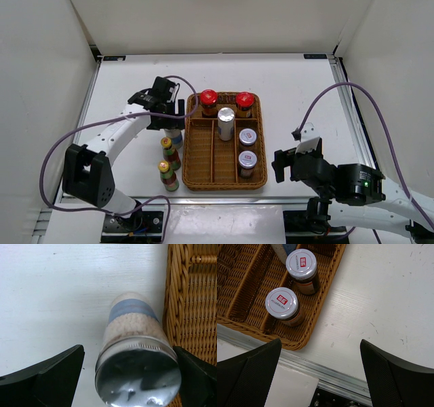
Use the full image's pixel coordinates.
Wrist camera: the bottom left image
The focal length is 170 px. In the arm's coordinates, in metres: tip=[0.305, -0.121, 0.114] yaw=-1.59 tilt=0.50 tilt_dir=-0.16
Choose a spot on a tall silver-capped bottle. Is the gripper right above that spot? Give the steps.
Tall silver-capped bottle: pixel (136, 373)
Where the gripper would land: (127, 349)
Gap right in the picture: about 0.005 m
Gap up in the picture: about 0.007 m, after correcting for the viewing angle (in raw pixels, the point is below the landing spot)
Picture right, in the arm's axes = (cos(yaw), sin(yaw)) = (cos(-1.59), sin(-1.59)) = (-0.019, -1.000)
Picture up, in the arm's axes = (-sin(yaw), cos(yaw)) = (1.000, -0.019)
Move = gap right * picture right + gap up * picture up = 0.005 * (-0.019, -1.000) + 0.007 * (1.000, -0.019) = (0.007, -0.005) m
Target = tip + move = (0.305, -0.121) + (0.007, -0.005) = (0.312, -0.126) m
Distance to move = sqrt(0.007^2 + (-0.005)^2) = 0.009 m
Lined up (within 0.02 m)? 0.009 < 0.02, so yes
